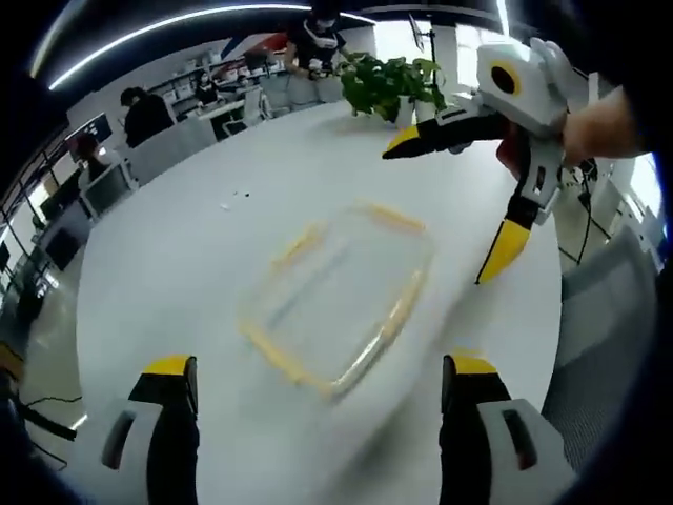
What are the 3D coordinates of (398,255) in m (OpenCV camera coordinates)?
(0.089, 0.001, 0.284)

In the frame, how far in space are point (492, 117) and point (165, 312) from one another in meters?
0.453

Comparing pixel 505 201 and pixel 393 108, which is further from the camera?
pixel 393 108

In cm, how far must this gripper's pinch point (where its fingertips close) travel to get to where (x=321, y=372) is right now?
9.2

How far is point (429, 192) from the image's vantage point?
1.251ft

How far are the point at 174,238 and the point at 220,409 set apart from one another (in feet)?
1.107

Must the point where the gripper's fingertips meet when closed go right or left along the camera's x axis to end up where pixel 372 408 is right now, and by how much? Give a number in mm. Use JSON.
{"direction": "right", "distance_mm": 41}

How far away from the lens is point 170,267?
308 millimetres

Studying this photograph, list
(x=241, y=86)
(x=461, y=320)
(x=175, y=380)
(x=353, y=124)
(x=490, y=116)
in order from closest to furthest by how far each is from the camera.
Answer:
(x=175, y=380) → (x=490, y=116) → (x=461, y=320) → (x=353, y=124) → (x=241, y=86)

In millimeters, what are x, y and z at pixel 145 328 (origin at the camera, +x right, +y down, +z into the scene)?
(-269, 108, 228)

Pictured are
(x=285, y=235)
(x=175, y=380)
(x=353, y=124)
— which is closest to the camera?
(x=175, y=380)

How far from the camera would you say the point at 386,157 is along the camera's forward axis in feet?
0.723

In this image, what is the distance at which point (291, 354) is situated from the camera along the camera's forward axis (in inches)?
8.16

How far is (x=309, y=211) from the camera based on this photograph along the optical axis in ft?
1.195

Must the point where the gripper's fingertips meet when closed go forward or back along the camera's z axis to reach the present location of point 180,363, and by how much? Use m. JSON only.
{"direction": "back", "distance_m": 0.048}

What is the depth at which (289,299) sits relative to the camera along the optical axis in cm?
25.3

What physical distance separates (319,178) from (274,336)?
33.0cm

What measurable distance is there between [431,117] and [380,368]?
0.761 m

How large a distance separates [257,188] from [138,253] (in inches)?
12.14

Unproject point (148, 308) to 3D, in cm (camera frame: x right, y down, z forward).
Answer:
(-28.0, 8.4, 25.3)

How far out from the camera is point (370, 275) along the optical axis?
267 millimetres

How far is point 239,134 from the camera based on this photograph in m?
0.859

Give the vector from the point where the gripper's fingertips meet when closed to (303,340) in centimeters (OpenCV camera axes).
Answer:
(-2.5, 3.8, 9.3)

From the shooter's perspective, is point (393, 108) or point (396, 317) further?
point (393, 108)

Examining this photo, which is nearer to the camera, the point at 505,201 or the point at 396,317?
the point at 396,317

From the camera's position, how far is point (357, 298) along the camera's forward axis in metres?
0.247

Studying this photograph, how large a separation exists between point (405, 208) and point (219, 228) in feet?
1.060
